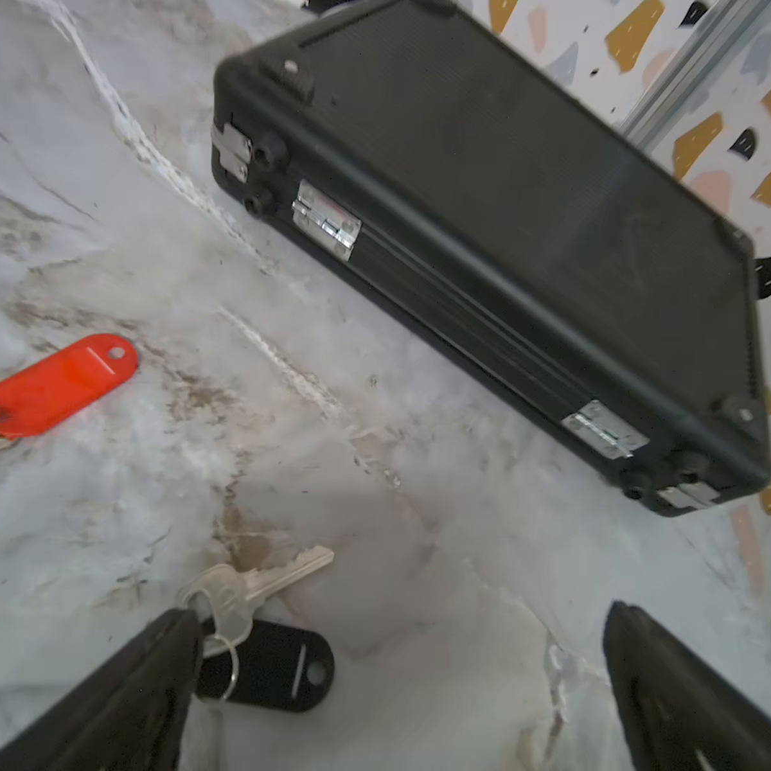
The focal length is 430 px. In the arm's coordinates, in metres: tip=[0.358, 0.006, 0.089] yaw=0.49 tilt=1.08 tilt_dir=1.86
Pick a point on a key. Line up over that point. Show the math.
Key: at (236, 592)
Where the gripper would land: (336, 650)
Gap right in the picture ≈ -0.036 m
Gap up in the picture ≈ 0.015 m
Picture right, in the arm's axes = (cos(yaw), sin(yaw)) = (cos(0.49), sin(0.49)) = (0.882, 0.471)
Picture up, in the arm's axes = (-sin(yaw), cos(yaw)) = (-0.471, 0.882)
Move = gap right × picture right + gap up × picture up = -0.036 × (0.882, 0.471) + 0.015 × (-0.471, 0.882) = (-0.039, -0.004) m
Goal = tip + move = (0.358, 0.006) + (-0.039, -0.004) = (0.319, 0.002) m
Distance to move = √((-0.039)² + (-0.004)²) = 0.039 m
Lined up before moving (within 0.02 m)? 0.039 ≥ 0.02, so no
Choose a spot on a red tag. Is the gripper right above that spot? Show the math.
Red tag: at (31, 399)
Where the gripper would land: (336, 650)
Gap right in the picture ≈ -0.115 m
Gap up in the picture ≈ 0.066 m
Picture right, in the arm's axes = (cos(yaw), sin(yaw)) = (cos(0.49), sin(0.49)) = (0.882, 0.471)
Picture up, in the arm's axes = (-sin(yaw), cos(yaw)) = (-0.471, 0.882)
Move = gap right × picture right + gap up × picture up = -0.115 × (0.882, 0.471) + 0.066 × (-0.471, 0.882) = (-0.133, 0.004) m
Goal = tip + move = (0.358, 0.006) + (-0.133, 0.004) = (0.225, 0.010) m
Distance to move = √((-0.133)² + 0.004²) = 0.133 m
Lined up (within 0.02 m)? 0.133 ≥ 0.02, so no
